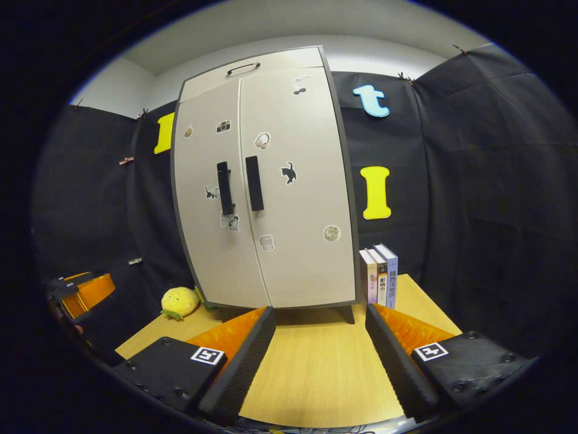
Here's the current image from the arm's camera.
From the viewpoint of this photo, the spot at [434, 156] is 78.3 cm away.
In this image, the depth of the yellow plush toy seen at [179, 301] is roughly 66.4 cm.
By my estimate, the spot at [448, 243] is 74.2 cm from the camera.
The z-distance from the camera to the spot at [379, 209] is 90.8 cm.
Relative to the camera, the tall beige shoe cabinet seen at [267, 181] sits at a depth of 46.1 cm.
For the spot at [267, 196] versus the spot at [403, 207], the deeper object is the spot at [403, 207].
Seen from the camera, the spot at [460, 305] lies at a depth of 59.4 cm.
The picture puts the spot at [453, 292] at a depth of 67.0 cm.
